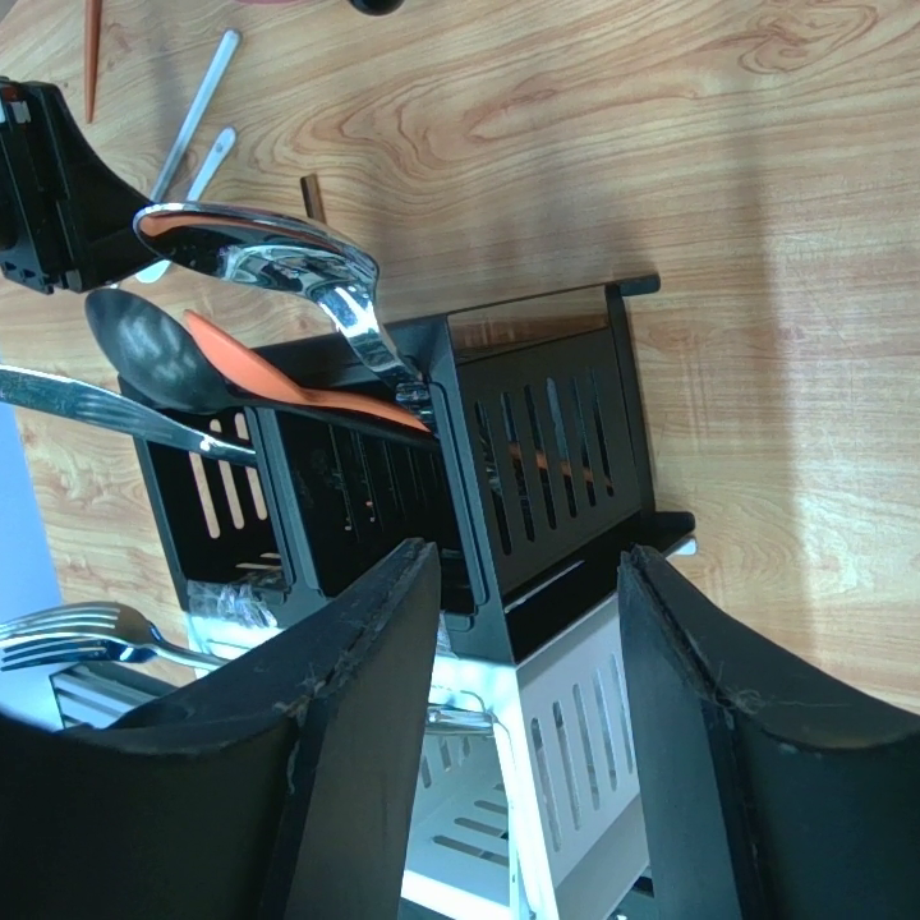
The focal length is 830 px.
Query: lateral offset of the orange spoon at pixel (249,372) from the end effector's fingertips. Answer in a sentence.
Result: The lateral move that lines the hand up with the orange spoon at pixel (249,372) is 0.082m to the left.
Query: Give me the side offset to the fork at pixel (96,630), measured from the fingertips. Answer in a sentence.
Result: The lateral move that lines the hand up with the fork at pixel (96,630) is 0.172m to the left.
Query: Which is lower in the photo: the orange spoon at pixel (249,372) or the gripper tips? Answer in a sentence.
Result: The gripper tips are lower in the photo.
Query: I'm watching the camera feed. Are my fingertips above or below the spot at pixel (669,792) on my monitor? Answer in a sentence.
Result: The fingertips appear above the spot at pixel (669,792) in the photo.
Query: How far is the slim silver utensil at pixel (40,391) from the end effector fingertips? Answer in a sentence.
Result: The gap between the jaw tips and the slim silver utensil at pixel (40,391) is about 0.249m.
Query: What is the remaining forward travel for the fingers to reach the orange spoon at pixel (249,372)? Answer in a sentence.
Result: The forward distance from the fingertips along the approach axis to the orange spoon at pixel (249,372) is 0.093m.
